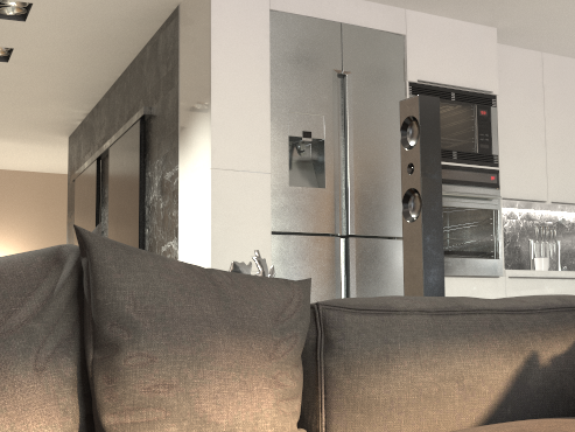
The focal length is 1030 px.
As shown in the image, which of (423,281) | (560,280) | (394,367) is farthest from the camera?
(560,280)

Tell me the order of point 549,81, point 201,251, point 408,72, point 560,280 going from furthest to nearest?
point 549,81
point 560,280
point 408,72
point 201,251

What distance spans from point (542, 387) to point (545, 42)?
4.81 meters

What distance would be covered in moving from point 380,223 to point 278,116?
83 centimetres

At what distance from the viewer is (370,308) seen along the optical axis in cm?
211

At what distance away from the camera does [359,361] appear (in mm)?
2045

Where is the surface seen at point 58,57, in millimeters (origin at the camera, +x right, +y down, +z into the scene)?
(-1486, -1044, 7063)

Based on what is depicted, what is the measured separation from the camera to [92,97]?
8171 mm

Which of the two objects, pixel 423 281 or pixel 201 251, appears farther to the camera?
pixel 201 251

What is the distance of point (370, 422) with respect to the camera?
6.64ft

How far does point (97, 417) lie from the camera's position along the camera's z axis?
1.64 meters

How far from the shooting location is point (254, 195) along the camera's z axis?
532cm

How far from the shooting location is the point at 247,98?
536 cm

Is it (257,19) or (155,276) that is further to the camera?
(257,19)

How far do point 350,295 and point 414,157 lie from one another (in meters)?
2.78

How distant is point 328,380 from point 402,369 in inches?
5.9

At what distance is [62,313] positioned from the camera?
173 cm

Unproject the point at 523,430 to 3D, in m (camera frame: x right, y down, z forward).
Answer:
(0.41, 0.37, 1.76)

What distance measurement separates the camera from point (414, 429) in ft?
6.67

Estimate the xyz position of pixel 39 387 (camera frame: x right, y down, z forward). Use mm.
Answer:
(-378, 264, 1657)

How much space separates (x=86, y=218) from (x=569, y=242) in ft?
12.4

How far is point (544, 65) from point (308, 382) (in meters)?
5.14

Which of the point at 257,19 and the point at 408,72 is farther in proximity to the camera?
the point at 408,72
